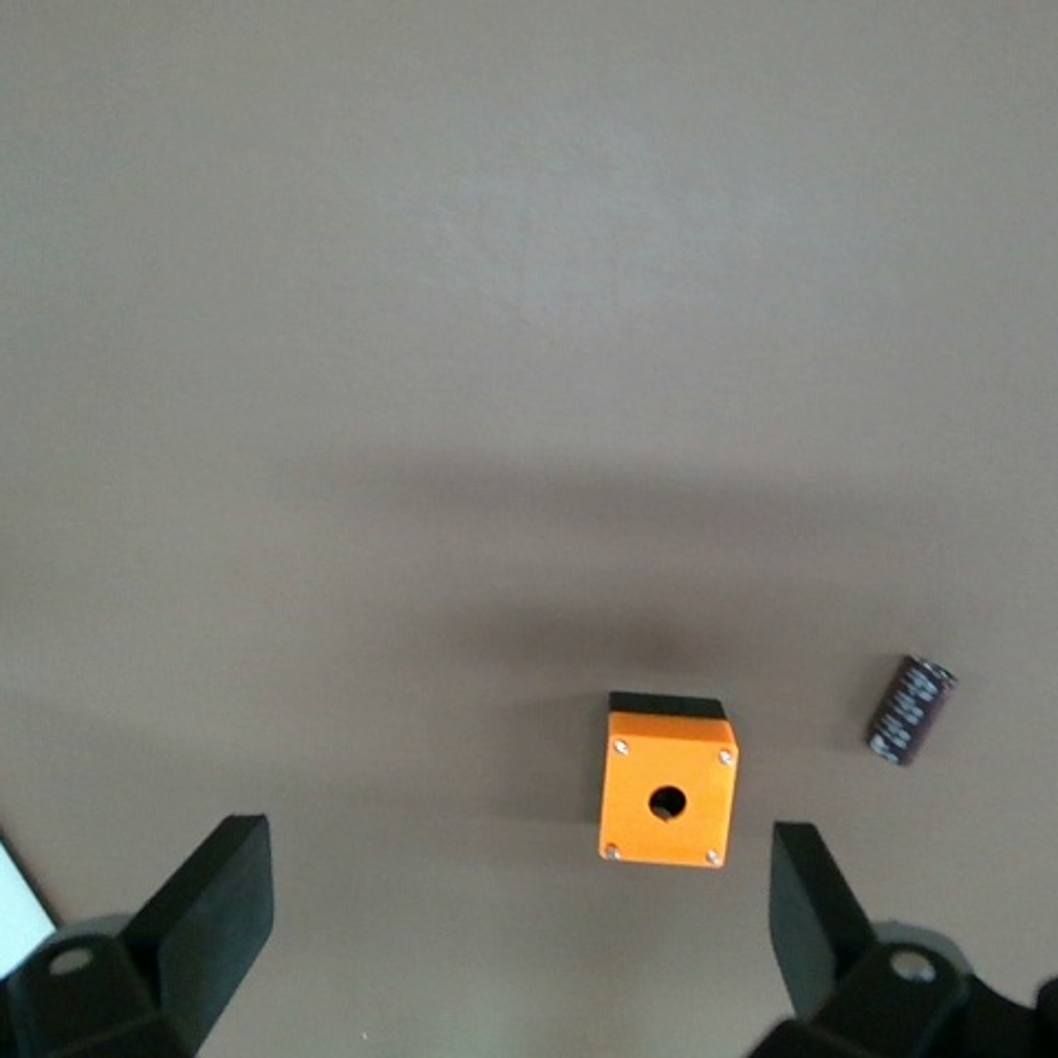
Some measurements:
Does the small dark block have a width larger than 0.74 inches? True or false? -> true
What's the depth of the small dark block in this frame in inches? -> The z-distance from the camera to the small dark block is 20 inches.
